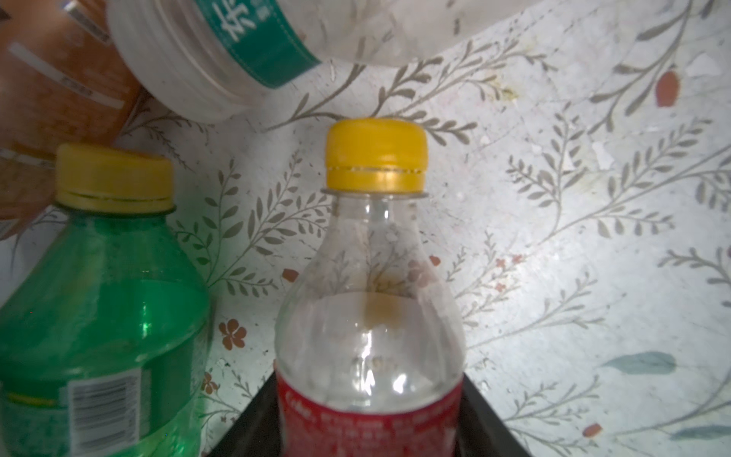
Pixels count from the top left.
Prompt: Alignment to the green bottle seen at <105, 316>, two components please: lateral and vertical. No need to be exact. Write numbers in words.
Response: nine centimetres to the left; three centimetres up

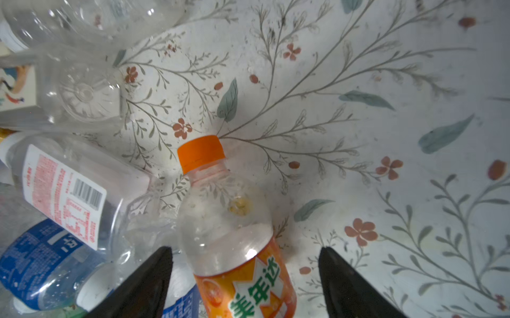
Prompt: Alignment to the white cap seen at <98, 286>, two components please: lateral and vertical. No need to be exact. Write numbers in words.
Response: twelve centimetres to the left; seven centimetres down

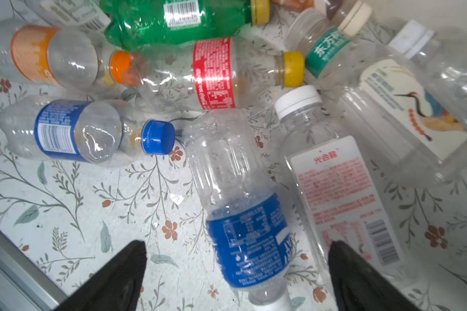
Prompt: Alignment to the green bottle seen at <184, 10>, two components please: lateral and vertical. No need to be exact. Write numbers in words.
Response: four centimetres to the left; ten centimetres up

